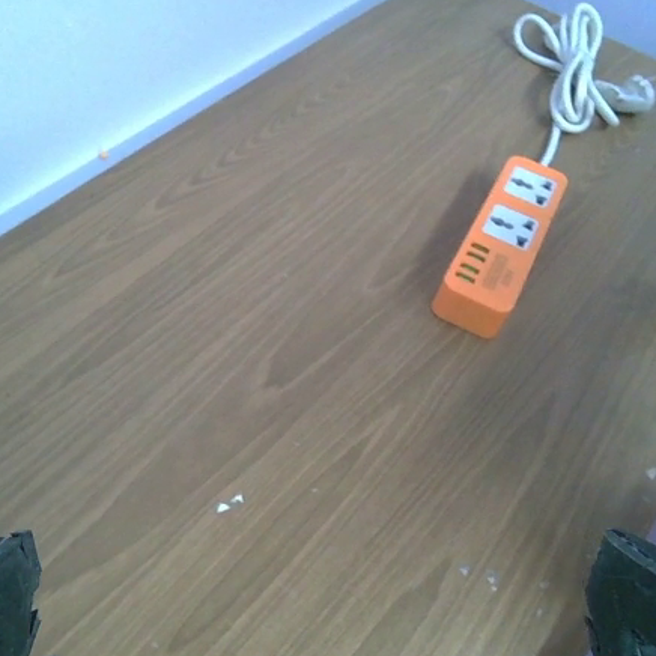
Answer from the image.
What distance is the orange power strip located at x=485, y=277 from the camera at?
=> About 39.2 cm
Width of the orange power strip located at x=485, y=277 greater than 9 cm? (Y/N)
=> N
